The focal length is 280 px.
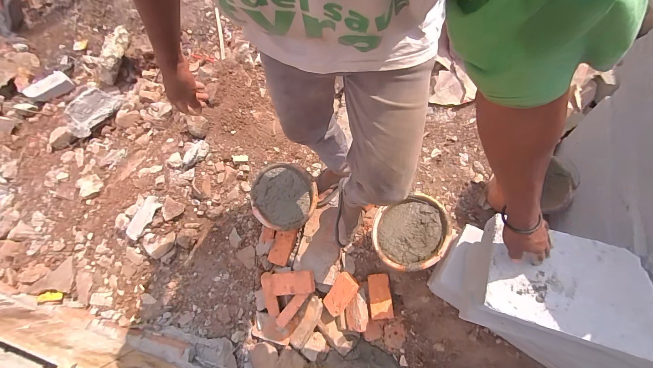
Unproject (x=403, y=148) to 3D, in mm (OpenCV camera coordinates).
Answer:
(136, -62, 495)

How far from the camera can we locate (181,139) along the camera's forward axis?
1.11 meters

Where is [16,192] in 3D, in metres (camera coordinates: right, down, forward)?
(-1.284, 0.037, 1.163)

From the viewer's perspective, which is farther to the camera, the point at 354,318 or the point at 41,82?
the point at 41,82

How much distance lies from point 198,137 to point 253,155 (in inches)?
8.66

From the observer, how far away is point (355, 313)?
101.3cm

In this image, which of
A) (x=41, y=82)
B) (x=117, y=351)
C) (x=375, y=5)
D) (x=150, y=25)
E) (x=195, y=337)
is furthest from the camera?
(x=41, y=82)

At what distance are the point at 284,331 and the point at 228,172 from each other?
0.65 meters

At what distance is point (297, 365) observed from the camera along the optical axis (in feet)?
3.40

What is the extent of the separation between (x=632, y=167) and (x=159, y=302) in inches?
58.53

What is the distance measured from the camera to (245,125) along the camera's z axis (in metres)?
1.17

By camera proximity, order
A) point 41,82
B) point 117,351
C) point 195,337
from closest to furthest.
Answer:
1. point 117,351
2. point 195,337
3. point 41,82

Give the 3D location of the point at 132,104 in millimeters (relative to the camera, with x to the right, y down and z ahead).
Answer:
(-870, -355, 1260)

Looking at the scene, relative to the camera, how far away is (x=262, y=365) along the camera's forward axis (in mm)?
1043

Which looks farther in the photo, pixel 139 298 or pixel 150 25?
pixel 139 298

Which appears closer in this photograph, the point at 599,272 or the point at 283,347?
the point at 599,272

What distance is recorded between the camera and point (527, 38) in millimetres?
226

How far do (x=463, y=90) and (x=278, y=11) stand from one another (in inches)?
45.47

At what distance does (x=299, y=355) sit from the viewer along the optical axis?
1.06 m

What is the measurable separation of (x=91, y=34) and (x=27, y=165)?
759 mm

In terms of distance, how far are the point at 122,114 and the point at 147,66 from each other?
11.55 inches

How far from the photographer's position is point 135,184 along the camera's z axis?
1056 mm

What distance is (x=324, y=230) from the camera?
1110 millimetres
